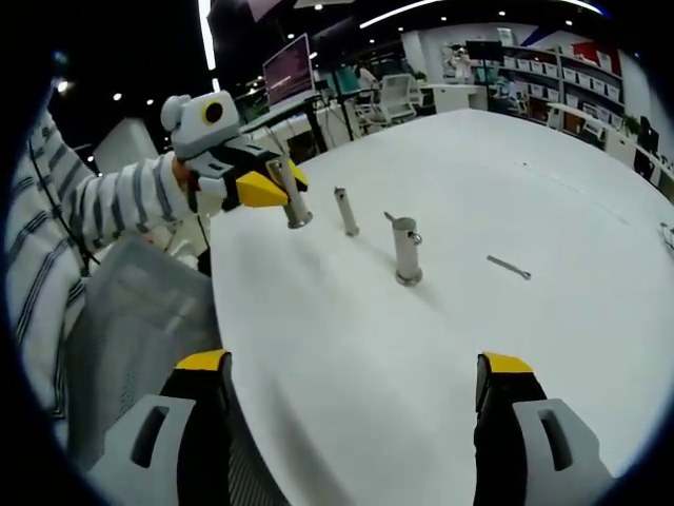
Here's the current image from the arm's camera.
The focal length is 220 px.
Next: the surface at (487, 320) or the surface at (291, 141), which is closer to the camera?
The surface at (487, 320)
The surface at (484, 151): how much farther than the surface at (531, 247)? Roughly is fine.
199 millimetres
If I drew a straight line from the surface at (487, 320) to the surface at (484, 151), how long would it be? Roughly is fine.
419 millimetres
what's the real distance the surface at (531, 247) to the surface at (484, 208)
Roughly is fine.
90 millimetres
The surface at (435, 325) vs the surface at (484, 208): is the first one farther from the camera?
No
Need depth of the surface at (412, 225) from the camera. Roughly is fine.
169 millimetres
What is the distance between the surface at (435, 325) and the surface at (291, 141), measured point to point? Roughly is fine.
2342 millimetres
